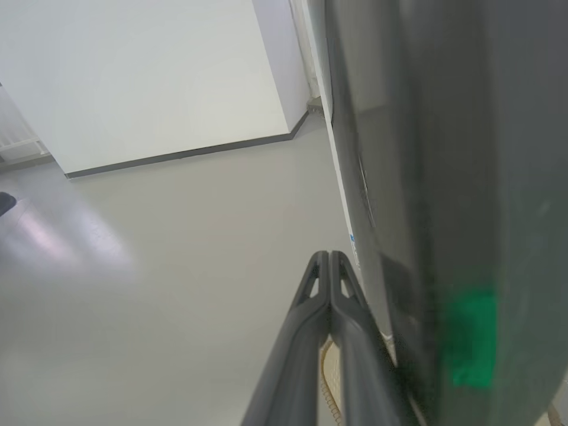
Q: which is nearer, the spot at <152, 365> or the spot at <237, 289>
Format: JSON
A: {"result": "spot at <152, 365>"}
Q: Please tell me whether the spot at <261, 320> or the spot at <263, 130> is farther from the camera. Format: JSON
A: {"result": "spot at <263, 130>"}
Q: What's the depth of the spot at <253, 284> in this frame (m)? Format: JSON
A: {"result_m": 0.760}
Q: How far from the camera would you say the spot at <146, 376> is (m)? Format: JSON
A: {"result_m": 0.605}
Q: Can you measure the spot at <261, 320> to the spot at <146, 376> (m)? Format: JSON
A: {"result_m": 0.246}
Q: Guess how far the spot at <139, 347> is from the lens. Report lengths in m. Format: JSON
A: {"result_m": 0.680}
